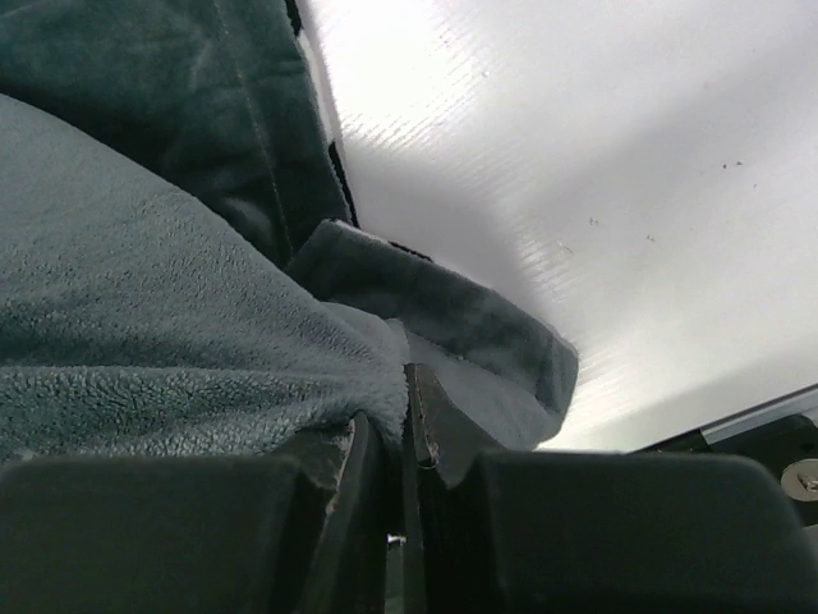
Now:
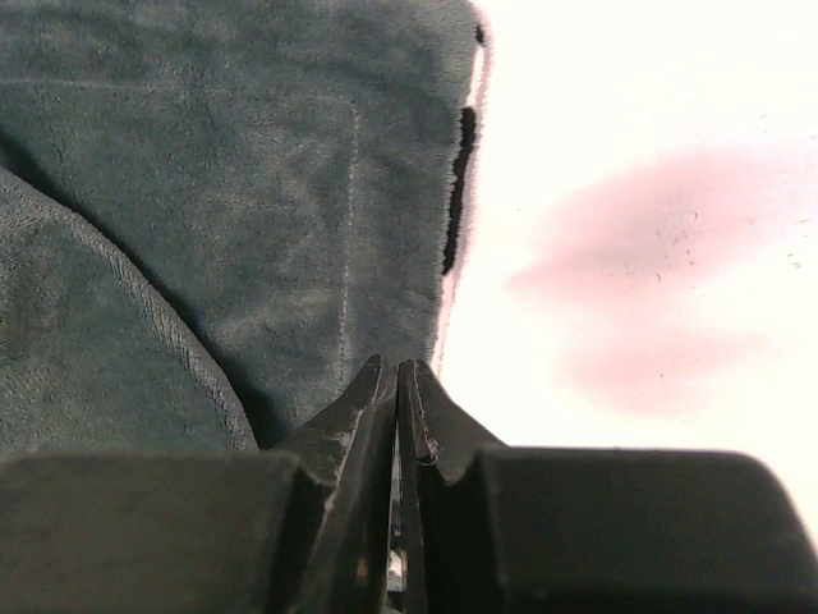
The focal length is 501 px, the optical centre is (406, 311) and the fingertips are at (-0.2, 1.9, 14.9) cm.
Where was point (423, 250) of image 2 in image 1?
[274, 20]
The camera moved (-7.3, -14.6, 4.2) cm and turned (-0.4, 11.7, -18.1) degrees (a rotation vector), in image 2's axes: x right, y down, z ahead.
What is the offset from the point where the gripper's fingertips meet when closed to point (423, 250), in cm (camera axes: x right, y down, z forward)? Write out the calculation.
In image 1: (274, 20)
Lens distortion: small
Without the rotation = (274, 20) rotated by (0.4, -11.7, 18.1) degrees = (266, -47)
Disparity in y = -47 − 250 = -297 px
Pixels from centre = -47 − 311 = -358 px
Depth = (focal length × move down − pixels from centre × move ahead) / disparity = (501 × (-14.6) − (-358) × 4.2) / (-297) = (-7314.6 − (-1503.6)) / (-297) = -5811 / (-297) = 19.6 cm
Right of the camera = (x − centre x) × depth / focal length = (423 − 406) × 19.6 / 501 = 0.7 cm
Down from the camera = (y − centre y) × depth / focal length = (250 − 311) × 19.6 / 501 = -2.4 cm
Offset = (right, down, depth) − fingertips = (0.7, -2.4, 19.6) − (-0.2, 1.9, 14.9) = (0.9, -4.3, 4.7) cm
Between the fingers? no
